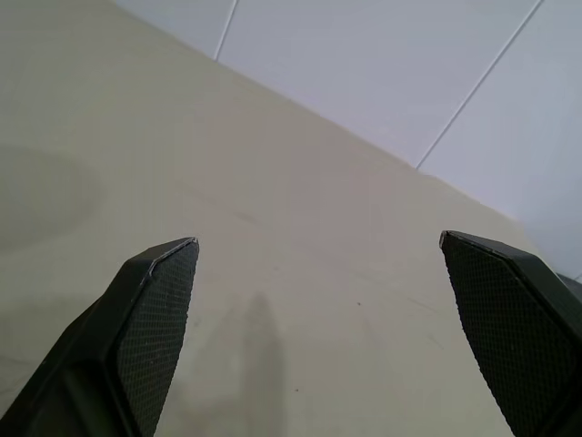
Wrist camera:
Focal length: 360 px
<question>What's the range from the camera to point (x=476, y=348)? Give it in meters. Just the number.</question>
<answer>0.084</answer>
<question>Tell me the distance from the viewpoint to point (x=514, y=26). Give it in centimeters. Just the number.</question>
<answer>50.0</answer>
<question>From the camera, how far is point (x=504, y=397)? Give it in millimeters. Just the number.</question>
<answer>74</answer>
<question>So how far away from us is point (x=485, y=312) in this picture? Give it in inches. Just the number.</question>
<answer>3.2</answer>
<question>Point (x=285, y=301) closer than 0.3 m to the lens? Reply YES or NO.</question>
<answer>YES</answer>
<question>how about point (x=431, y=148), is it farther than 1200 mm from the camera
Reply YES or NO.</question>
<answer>NO</answer>
